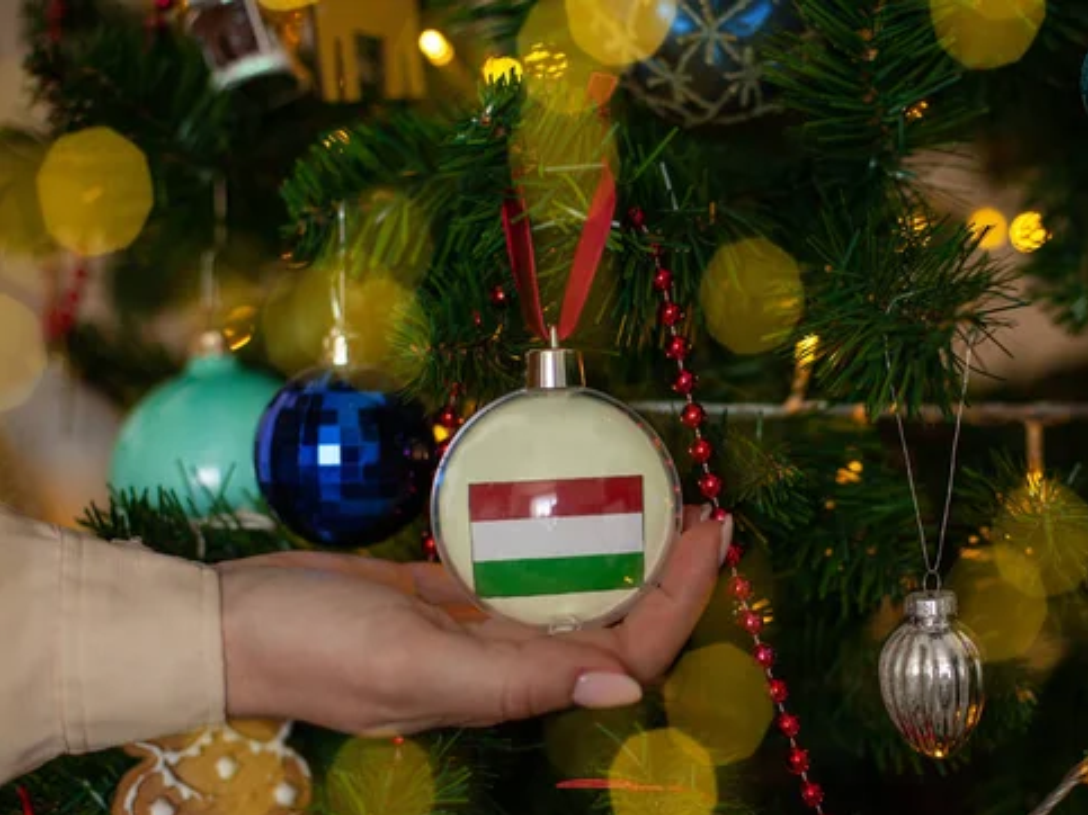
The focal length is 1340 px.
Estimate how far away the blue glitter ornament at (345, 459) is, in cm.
64.7
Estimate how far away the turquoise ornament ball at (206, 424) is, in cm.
83.1
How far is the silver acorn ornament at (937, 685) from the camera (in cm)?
58.9
